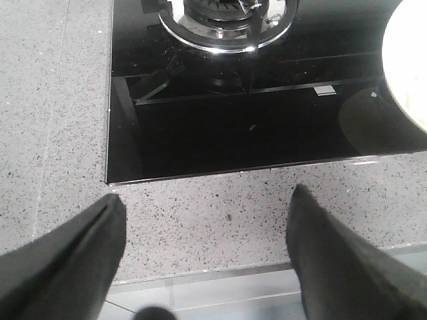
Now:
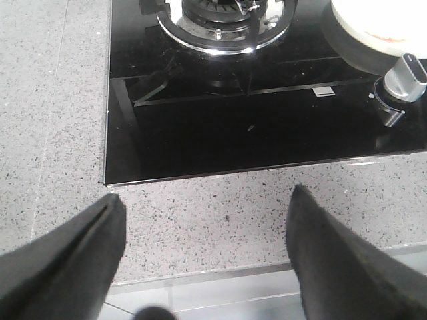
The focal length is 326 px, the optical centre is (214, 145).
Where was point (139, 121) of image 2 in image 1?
[140, 120]
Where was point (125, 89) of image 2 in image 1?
[127, 88]
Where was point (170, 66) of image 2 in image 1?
[172, 65]
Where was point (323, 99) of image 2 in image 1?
[325, 97]
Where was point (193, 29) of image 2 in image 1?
[195, 28]
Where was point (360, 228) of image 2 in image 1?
[363, 227]
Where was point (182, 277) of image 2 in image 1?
[184, 276]
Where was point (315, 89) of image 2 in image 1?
[316, 87]
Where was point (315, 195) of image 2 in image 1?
[317, 194]
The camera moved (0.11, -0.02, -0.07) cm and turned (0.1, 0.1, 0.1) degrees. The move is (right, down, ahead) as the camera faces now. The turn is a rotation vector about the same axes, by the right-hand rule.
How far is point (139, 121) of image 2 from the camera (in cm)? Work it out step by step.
Match in image 1: (140, 120)
Lens distortion: small
Without the rotation = (140, 120) rotated by (-0.1, -0.1, -0.1) degrees = (139, 121)
Disparity in x = 139 - 139 = 0 px, too small to triangulate
Depth by eye ≈ 34.3 cm
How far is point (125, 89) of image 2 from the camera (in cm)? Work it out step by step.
Match in image 1: (127, 88)
Lens distortion: small
Without the rotation = (127, 88) rotated by (-0.1, -0.1, -0.1) degrees = (126, 89)
Disparity in x = 126 - 125 = 1 px, too small to triangulate
Depth by eye ≈ 36.5 cm
